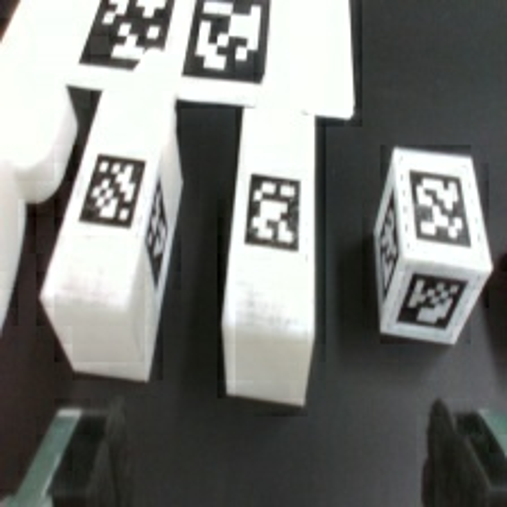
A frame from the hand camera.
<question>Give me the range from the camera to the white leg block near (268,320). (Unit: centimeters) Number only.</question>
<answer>11.7</answer>
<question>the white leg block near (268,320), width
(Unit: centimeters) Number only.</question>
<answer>3.0</answer>
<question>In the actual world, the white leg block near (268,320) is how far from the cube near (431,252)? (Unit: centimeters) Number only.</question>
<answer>6.1</answer>
